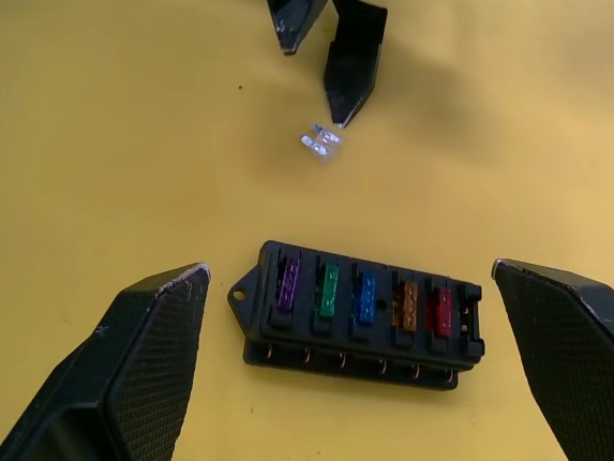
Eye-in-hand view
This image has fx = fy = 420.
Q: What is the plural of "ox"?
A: Oxen
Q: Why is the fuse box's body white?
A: It isn't white; it's black.
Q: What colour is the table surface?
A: The table surface is yellow.
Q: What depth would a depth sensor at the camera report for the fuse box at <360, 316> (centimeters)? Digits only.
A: 16.7
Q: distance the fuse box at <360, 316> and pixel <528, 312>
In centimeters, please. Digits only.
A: 8.5
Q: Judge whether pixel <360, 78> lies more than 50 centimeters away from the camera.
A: No.
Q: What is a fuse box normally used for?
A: Protecting electrical circuits from overcurrent
